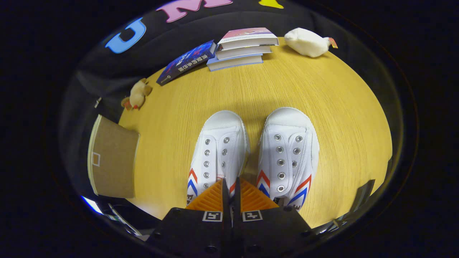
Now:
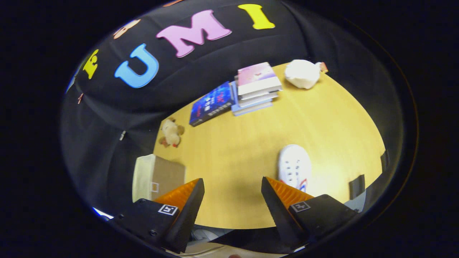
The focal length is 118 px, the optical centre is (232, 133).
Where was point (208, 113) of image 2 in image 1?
[179, 68]
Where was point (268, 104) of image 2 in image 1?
[257, 60]
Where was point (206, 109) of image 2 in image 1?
[177, 64]
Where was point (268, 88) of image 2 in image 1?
[259, 39]
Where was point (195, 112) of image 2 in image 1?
[167, 69]
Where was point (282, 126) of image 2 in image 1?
[273, 86]
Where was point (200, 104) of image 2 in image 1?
[175, 61]
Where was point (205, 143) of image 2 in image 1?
[166, 104]
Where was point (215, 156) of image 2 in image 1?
[171, 121]
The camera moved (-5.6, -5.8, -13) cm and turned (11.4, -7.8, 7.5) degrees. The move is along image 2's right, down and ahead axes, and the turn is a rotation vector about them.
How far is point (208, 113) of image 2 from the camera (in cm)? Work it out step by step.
Match in image 1: (179, 68)
Lens distortion: too large to triangulate
Depth ≈ 50.9 cm
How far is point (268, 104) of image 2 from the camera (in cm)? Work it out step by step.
Match in image 1: (257, 60)
Lens distortion: too large to triangulate
Depth ≈ 42.4 cm
